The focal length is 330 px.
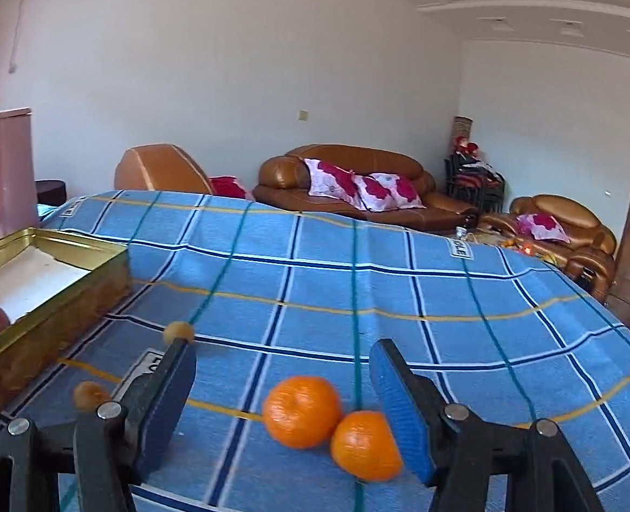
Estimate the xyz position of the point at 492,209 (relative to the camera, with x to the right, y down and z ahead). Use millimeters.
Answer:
(2188, -558, 3656)

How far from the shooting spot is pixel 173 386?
83 millimetres

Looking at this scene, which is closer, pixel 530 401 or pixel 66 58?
pixel 530 401

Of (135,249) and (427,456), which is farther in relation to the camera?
(135,249)

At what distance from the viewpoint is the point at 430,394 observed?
3.24 inches

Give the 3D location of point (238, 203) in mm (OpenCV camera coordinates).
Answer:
(-112, -77, 476)

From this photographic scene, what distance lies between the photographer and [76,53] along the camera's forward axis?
160.5cm

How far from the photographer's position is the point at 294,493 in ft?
0.50

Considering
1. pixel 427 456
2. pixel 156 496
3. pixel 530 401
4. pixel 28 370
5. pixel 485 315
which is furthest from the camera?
pixel 485 315

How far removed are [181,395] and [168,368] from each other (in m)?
0.01

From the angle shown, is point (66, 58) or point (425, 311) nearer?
point (425, 311)

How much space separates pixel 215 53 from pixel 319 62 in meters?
1.01

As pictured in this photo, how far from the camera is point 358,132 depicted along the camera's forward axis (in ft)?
10.69

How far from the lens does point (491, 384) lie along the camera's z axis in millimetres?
252

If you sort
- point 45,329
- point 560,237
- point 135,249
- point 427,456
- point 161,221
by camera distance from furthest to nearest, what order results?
point 560,237
point 161,221
point 135,249
point 45,329
point 427,456

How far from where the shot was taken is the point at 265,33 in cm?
237.0

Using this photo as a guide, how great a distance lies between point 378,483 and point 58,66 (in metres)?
2.77

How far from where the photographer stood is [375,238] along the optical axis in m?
0.45

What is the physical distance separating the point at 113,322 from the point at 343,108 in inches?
127.03

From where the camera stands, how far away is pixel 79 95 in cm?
175.6

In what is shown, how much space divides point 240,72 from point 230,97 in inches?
9.25

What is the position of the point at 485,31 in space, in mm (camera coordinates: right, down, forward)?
(2315, -2890, 3182)

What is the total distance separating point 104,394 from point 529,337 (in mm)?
394
